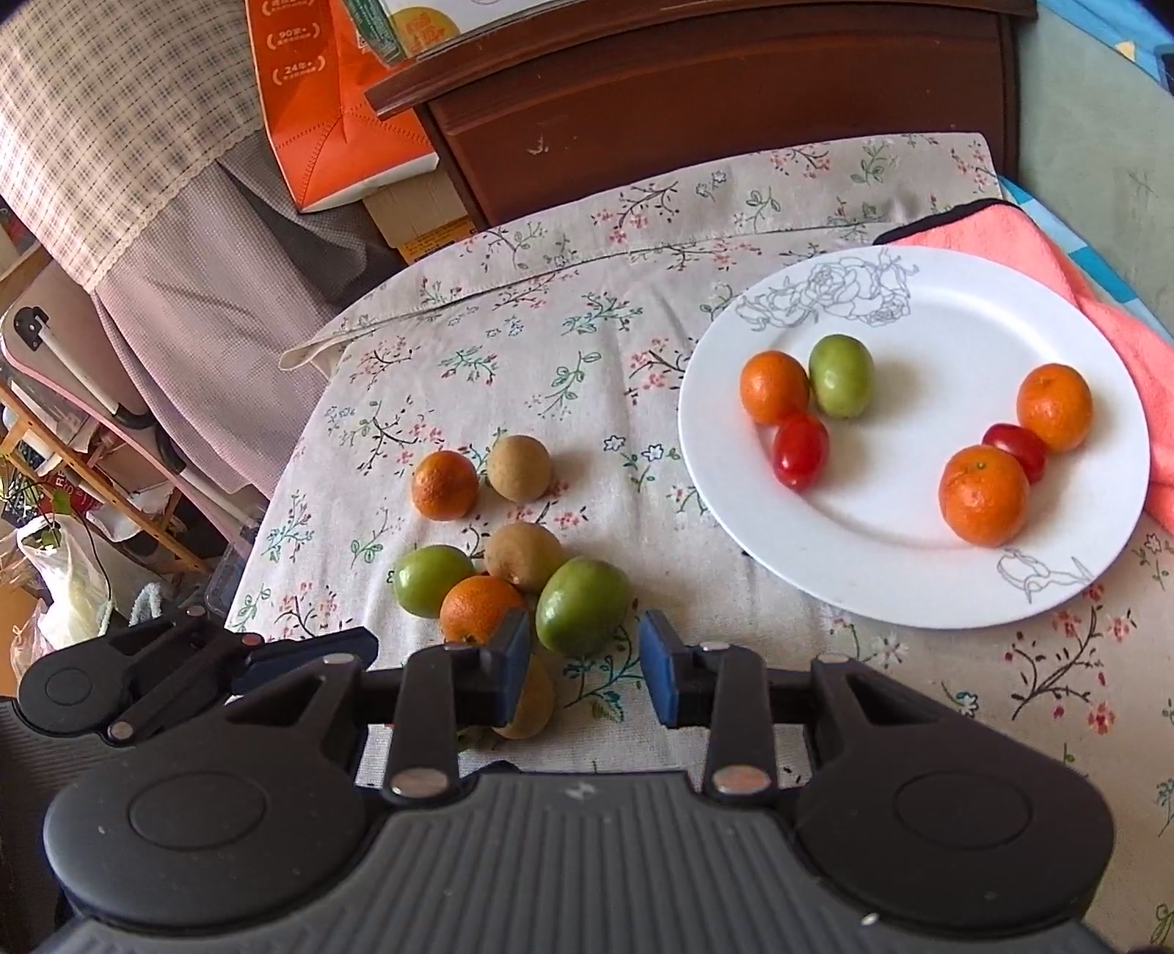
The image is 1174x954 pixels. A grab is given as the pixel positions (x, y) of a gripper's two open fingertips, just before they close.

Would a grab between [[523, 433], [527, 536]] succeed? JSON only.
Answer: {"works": true}

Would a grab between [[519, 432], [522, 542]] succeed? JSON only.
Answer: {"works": true}

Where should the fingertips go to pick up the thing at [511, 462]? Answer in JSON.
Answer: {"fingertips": [[505, 528], [550, 434]]}

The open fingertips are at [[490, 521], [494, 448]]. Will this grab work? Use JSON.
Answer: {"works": false, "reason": "slips"}

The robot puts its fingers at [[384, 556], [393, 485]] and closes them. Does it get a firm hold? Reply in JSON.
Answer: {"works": false, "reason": "misses"}

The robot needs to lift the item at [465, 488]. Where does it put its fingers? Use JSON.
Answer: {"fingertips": [[459, 548], [467, 451]]}

